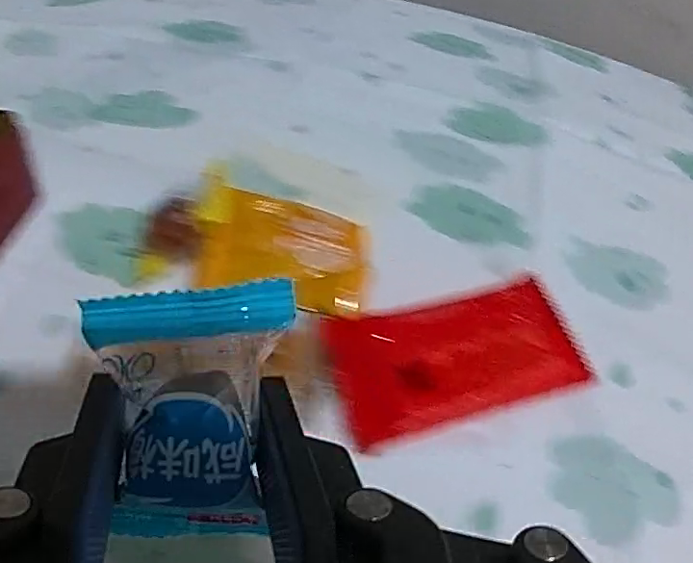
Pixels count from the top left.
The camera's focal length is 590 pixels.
Looking through the camera, the blue-and-white candy pack near (192, 388) is about 4.0 inches away.
In the real scene, the spot at pixel (583, 443) and the yellow pack near (284, 239) are separated by 6.2 inches, point to point.
From where the picture was taken, the red pack near (452, 359) is about 9.2 inches away.
Measured from the camera, the closer of the yellow pack near (284, 239) and the spot at pixel (55, 187) is the yellow pack near (284, 239).
The distance between the lens and the spot at pixel (644, 466) is 8.9 inches.
The image puts the spot at pixel (583, 443) at a depth of 9.1 inches.
